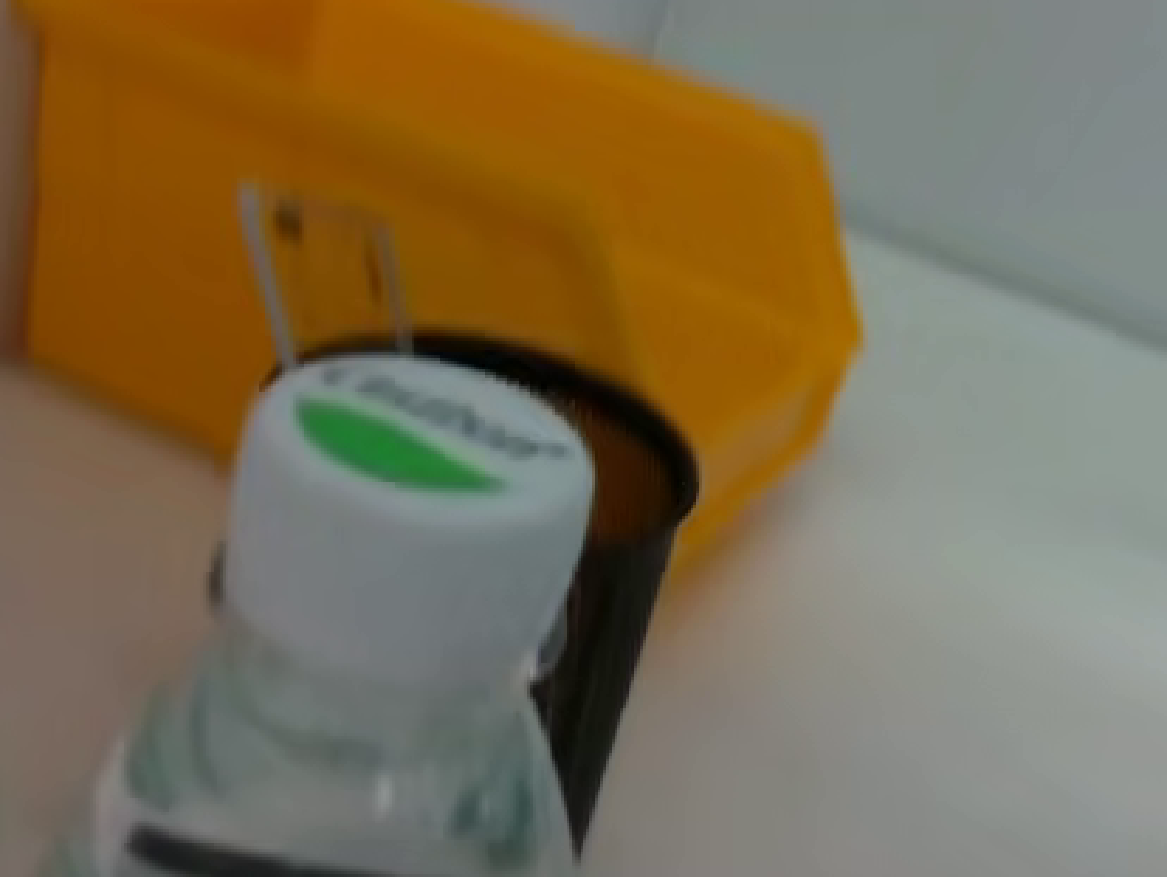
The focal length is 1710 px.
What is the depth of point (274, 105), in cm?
43.3
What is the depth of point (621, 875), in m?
0.373
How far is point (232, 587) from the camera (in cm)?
15.4
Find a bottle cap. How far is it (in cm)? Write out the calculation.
Pixel: (412, 494)
Edges: (232, 486), (577, 555)
Apparent size = sqrt((577 - 232)**2 + (555 - 486)**2) = 352 px
True size ~ 3.1 cm
Depth = focal length * true size / apparent size = 1710 * 3.1 / 352 = 15.1 cm
